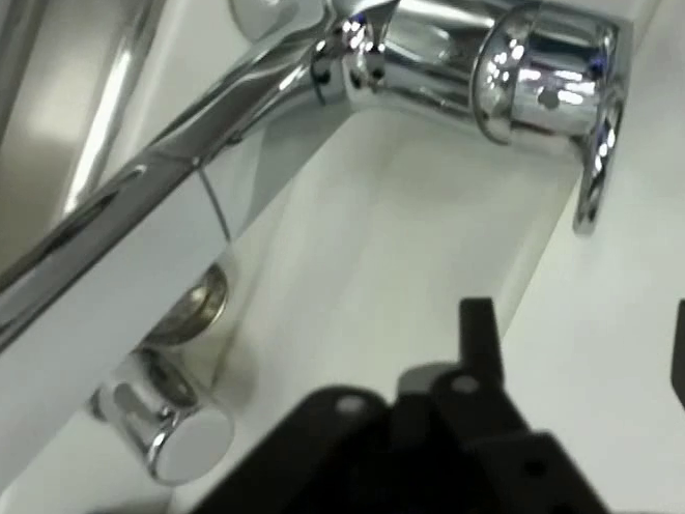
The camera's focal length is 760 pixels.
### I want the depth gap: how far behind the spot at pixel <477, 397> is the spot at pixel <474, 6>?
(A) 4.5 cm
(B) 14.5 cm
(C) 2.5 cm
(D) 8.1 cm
B

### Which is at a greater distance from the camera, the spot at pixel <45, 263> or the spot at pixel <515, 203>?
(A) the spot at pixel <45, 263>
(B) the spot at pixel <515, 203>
B

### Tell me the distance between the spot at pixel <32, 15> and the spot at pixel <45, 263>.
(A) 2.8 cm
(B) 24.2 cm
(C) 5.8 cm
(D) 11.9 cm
B

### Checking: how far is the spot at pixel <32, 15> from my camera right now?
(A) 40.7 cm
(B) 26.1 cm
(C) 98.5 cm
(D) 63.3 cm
A

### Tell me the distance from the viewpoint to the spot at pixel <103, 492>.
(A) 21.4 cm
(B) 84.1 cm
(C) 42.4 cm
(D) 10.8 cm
C

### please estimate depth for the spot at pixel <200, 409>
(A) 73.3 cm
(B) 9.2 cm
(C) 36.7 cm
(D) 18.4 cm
C

